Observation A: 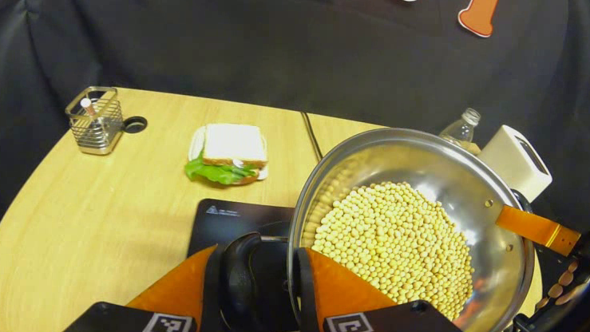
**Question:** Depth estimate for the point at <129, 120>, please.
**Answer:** Approximately 17.2 inches.

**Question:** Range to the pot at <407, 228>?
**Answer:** Approximately 8.2 inches.

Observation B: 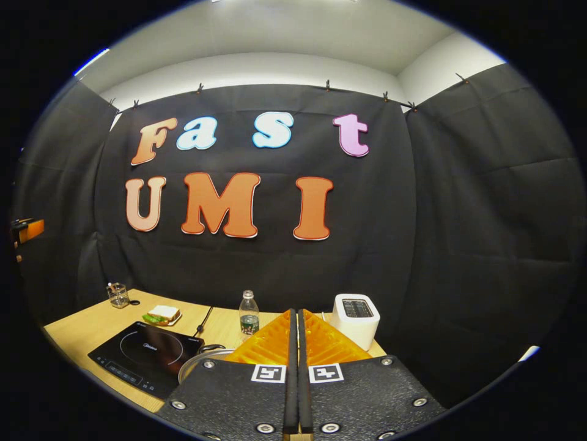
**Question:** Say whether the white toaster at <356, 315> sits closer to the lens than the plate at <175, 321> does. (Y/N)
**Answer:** Y.

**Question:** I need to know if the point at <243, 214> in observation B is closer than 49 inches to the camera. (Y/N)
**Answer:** Y.

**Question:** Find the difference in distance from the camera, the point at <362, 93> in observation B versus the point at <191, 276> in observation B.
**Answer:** Approximately 4.8 inches.

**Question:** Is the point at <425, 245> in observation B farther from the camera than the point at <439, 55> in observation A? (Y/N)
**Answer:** Y.

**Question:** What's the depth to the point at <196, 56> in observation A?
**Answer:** Approximately 20.6 inches.

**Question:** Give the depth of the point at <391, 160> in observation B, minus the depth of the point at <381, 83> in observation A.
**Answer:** 10.9 inches.

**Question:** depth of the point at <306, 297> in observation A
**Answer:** Approximately 3.5 inches.

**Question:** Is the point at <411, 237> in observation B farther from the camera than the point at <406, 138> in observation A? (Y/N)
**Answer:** Y.

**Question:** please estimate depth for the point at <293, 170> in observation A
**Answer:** Approximately 18.0 inches.

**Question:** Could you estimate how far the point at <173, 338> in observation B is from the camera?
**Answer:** Approximately 15.2 inches.

